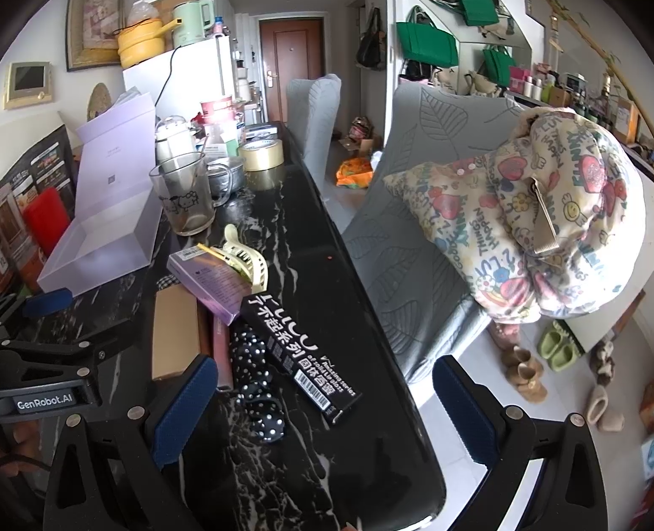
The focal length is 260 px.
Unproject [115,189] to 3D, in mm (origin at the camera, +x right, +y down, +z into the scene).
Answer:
(-434, -165, 392)

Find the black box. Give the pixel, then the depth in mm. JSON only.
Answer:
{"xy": [297, 350], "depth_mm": 178}

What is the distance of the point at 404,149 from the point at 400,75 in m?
1.57

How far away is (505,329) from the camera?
3.163 feet

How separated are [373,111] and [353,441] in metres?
2.54

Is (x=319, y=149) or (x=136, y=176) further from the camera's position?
(x=319, y=149)

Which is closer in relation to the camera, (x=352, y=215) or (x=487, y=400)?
(x=487, y=400)

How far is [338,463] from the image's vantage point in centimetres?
14.2

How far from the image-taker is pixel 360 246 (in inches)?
21.74

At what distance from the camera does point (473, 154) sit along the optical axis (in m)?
0.32

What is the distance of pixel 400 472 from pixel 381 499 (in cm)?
2.4

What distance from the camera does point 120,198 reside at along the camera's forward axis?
1.316 feet

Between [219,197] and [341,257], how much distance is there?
0.895 ft

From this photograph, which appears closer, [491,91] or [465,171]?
[465,171]

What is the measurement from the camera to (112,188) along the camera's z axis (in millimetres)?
390

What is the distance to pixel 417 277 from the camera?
390 millimetres

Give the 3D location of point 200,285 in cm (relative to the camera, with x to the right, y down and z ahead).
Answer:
(-11.0, 1.6, 20.9)

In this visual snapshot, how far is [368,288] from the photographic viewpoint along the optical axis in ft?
1.62
